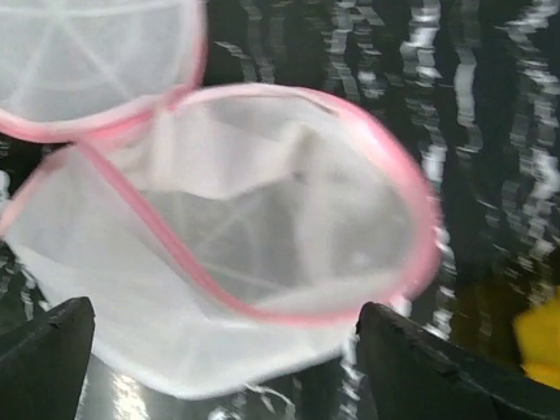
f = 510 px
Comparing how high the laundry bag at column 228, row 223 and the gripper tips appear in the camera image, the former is higher.
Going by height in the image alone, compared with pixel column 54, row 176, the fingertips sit lower.
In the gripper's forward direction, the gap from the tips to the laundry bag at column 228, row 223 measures 96 mm.
